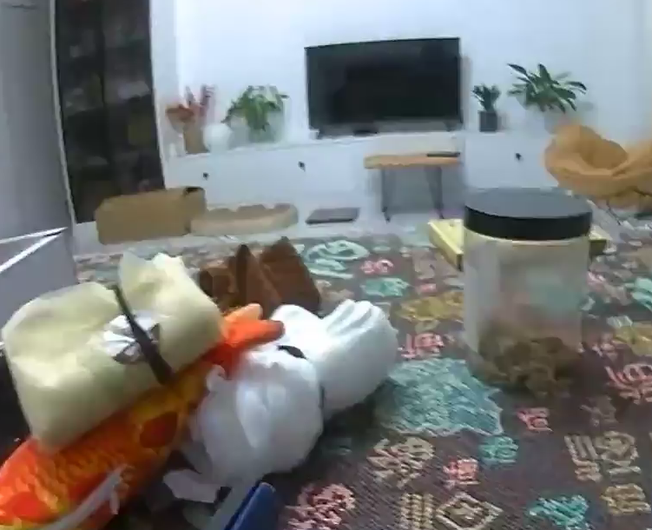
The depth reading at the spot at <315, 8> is 2.896 meters.
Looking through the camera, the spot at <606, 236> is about 0.559 meters away.
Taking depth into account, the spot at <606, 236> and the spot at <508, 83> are 2.516 meters apart.
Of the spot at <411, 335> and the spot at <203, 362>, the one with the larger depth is the spot at <411, 335>.
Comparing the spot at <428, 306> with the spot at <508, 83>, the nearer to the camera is the spot at <428, 306>.
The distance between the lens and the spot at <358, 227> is 2.782 meters.
